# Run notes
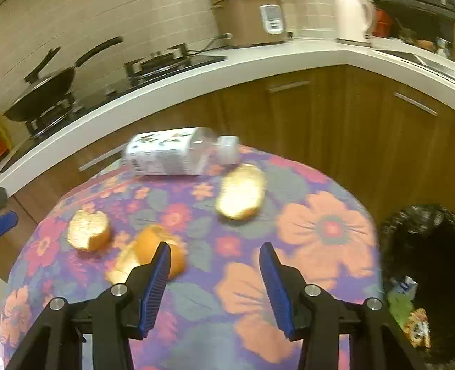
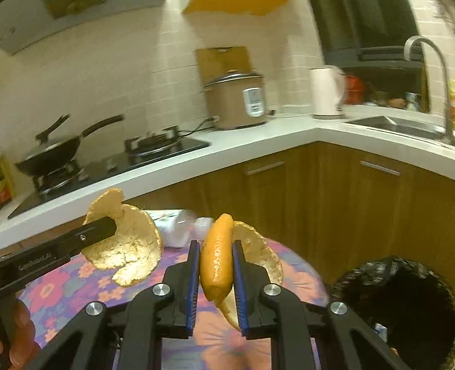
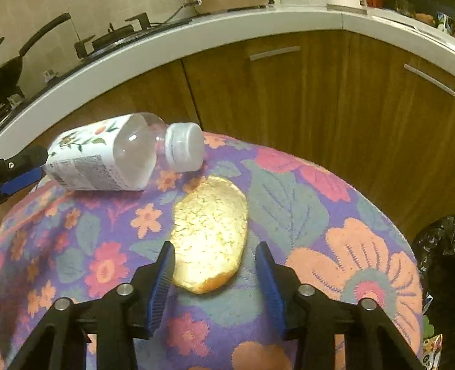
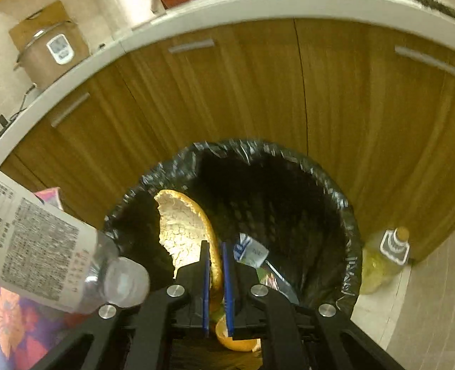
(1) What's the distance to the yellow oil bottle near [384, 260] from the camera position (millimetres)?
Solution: That's 445 mm.
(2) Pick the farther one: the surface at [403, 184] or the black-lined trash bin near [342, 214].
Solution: That would be the surface at [403, 184].
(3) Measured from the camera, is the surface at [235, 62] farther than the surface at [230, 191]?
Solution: Yep.
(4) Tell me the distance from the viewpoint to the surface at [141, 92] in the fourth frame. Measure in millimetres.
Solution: Roughly 651 mm.
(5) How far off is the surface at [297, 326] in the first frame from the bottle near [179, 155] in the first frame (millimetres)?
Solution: Approximately 266 mm.
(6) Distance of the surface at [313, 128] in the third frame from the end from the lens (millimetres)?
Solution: It's about 722 mm away.
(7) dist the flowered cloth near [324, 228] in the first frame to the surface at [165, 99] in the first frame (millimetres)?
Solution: 390 mm or so.
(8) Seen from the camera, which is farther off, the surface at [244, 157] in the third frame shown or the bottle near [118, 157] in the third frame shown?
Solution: The surface at [244, 157] in the third frame shown lies farther out.
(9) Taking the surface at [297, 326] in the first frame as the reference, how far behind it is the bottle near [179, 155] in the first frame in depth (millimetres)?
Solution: It's 234 mm deeper.
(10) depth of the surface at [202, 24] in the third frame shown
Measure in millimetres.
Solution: The camera is 291 mm from the surface at [202, 24] in the third frame shown.
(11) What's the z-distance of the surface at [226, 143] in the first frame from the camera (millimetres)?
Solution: 289 mm.
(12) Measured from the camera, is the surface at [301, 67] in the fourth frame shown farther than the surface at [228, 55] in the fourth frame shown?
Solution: Nope.
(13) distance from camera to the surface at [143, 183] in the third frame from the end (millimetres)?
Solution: The camera is 523 mm from the surface at [143, 183] in the third frame from the end.
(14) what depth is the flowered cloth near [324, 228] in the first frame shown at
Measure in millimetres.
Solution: Somewhere near 213 mm.
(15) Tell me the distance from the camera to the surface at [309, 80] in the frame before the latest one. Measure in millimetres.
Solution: About 494 mm from the camera.
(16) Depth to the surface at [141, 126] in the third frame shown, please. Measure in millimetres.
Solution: Close to 165 mm.
